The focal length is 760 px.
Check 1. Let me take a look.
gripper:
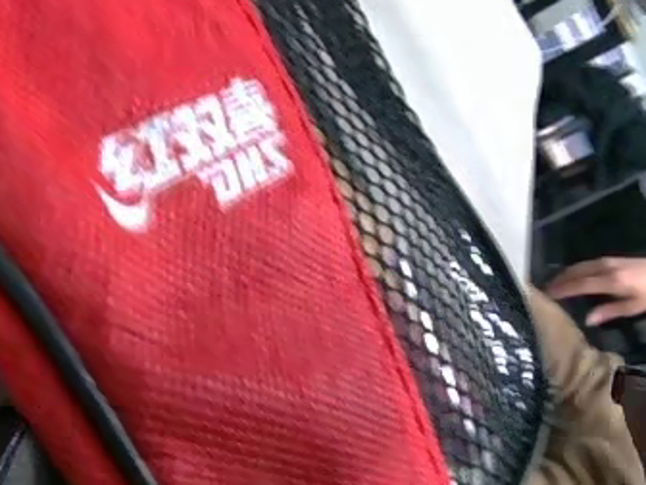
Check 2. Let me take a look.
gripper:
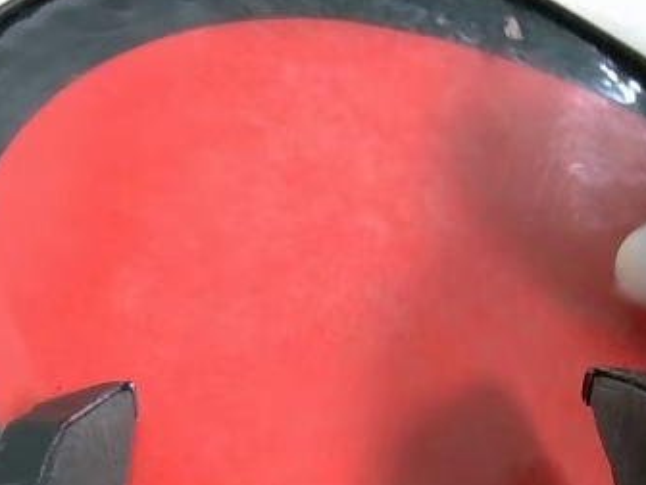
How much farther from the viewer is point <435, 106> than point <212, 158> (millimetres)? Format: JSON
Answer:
{"answer_mm": 28}
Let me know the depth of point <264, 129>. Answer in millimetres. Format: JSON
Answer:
{"answer_mm": 161}
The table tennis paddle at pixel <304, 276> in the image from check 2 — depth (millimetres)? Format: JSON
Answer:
{"answer_mm": 135}
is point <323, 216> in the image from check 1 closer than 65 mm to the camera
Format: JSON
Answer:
{"answer": false}
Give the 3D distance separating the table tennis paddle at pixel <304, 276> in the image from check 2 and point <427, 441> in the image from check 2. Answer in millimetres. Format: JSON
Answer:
{"answer_mm": 36}
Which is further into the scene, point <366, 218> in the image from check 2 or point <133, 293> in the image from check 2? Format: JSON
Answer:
{"answer": "point <366, 218> in the image from check 2"}
